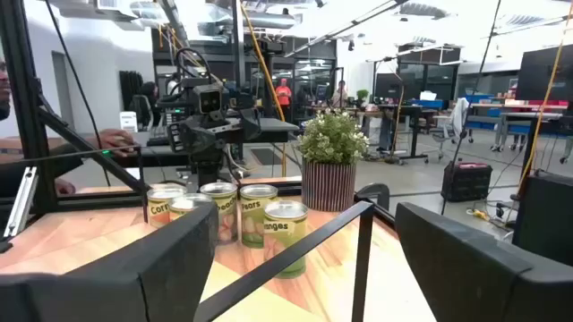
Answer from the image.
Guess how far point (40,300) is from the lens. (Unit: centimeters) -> roughly 3.7 cm
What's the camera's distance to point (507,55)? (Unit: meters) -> roughly 4.646 m
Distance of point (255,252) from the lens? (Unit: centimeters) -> roughly 50.3 cm
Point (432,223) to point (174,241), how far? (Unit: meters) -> roughly 0.073 m
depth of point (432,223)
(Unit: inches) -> roughly 3.4 in
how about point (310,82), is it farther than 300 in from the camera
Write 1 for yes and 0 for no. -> 0
